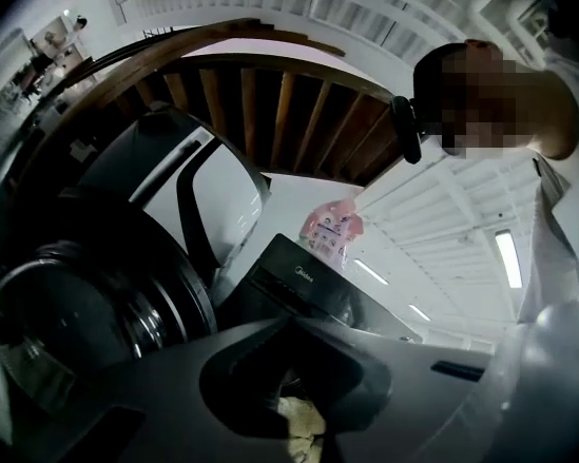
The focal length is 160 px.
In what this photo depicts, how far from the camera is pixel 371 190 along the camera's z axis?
2.016m

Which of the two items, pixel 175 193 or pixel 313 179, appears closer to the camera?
pixel 175 193

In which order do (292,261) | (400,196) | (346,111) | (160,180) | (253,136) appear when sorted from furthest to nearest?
(400,196) > (253,136) > (346,111) > (160,180) > (292,261)

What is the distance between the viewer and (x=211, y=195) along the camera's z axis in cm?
47.4

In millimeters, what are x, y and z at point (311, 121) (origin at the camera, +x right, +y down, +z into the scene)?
(187, -929, 1199)

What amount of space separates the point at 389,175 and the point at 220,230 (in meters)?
1.914

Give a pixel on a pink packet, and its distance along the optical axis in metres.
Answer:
(331, 227), 0.452 metres

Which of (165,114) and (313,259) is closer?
(313,259)

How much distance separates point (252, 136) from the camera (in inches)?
56.20

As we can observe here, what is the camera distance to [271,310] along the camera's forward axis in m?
0.310

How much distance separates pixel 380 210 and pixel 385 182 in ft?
2.260

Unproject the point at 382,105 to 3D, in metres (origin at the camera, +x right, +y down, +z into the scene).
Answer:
(0.728, -1.000, 0.975)

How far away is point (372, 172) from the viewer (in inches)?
74.18

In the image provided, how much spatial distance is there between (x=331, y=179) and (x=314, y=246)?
184.3 cm

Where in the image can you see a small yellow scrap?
[304, 438]

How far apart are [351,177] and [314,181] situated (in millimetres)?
508

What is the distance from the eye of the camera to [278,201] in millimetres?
1938

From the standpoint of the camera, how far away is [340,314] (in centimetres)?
32.5

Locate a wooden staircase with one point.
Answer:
[264, 90]

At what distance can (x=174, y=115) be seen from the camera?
432mm
